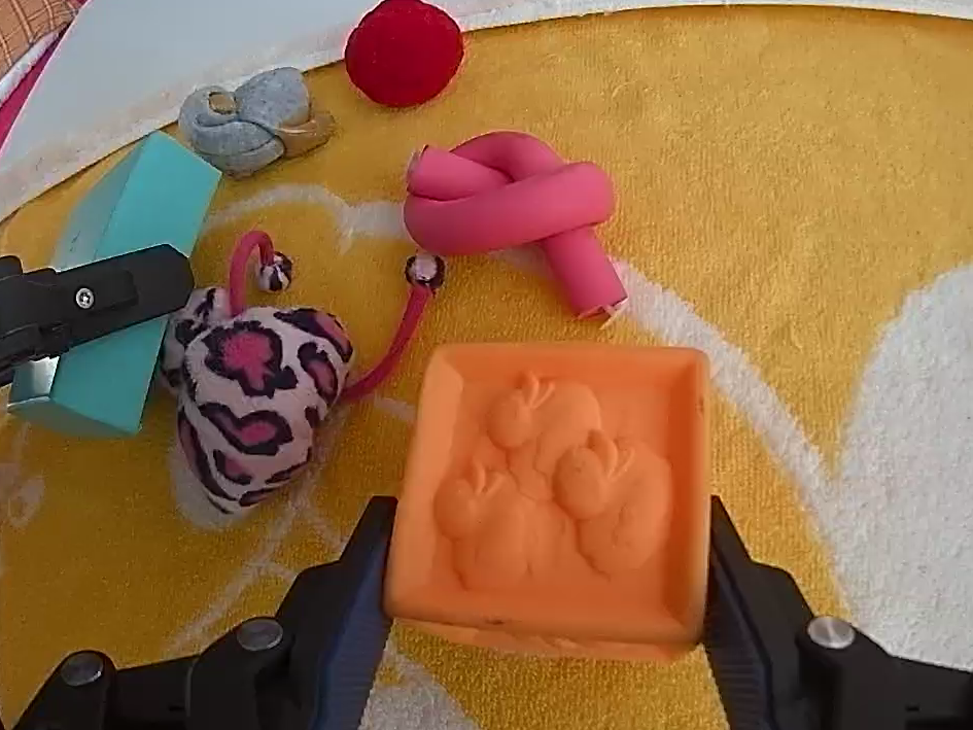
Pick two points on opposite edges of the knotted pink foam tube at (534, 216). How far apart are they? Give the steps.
Real size ~ 5.9 cm
Edge pixels: (410, 162), (601, 246)
Size in pixels = sqrt((601 - 410)**2 + (246 - 162)**2) = 209 px
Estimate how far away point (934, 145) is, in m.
0.177
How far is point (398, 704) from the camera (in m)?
0.148
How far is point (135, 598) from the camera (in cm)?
17.1
